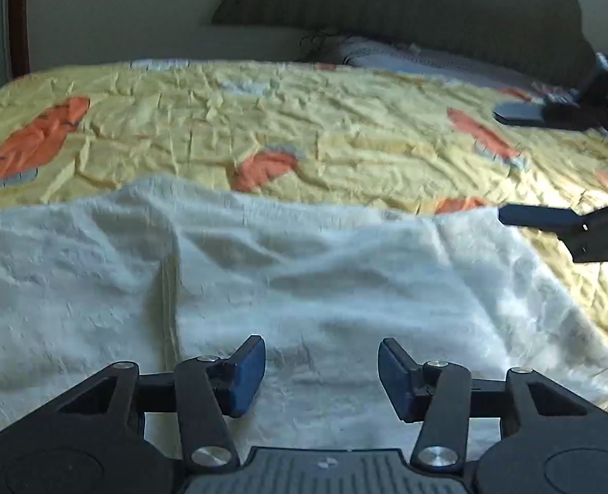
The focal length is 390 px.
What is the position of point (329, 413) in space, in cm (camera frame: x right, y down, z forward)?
(1.1, 7.8, 17.0)

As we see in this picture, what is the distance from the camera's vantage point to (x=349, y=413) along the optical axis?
172 millimetres

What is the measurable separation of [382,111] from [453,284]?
1.185ft

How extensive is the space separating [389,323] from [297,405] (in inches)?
2.84

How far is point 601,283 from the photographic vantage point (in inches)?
11.39

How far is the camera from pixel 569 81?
1.671m

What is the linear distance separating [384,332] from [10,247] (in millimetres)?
236

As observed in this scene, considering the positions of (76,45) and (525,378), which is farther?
(76,45)

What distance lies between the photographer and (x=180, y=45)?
1.255 meters

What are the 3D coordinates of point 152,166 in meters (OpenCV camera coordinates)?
(-0.137, -0.073, 0.325)

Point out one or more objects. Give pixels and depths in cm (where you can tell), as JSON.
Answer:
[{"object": "pillow", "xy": [408, 55]}, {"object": "yellow bedspread", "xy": [330, 124], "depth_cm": 45.2}]

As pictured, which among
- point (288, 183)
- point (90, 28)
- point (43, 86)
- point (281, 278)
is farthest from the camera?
point (90, 28)

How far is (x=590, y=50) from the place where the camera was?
1.558 metres

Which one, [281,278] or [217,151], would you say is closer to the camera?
[281,278]

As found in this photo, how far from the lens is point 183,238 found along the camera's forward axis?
233 mm

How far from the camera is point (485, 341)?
208 millimetres

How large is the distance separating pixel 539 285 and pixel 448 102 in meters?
0.509

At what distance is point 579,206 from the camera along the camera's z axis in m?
0.408
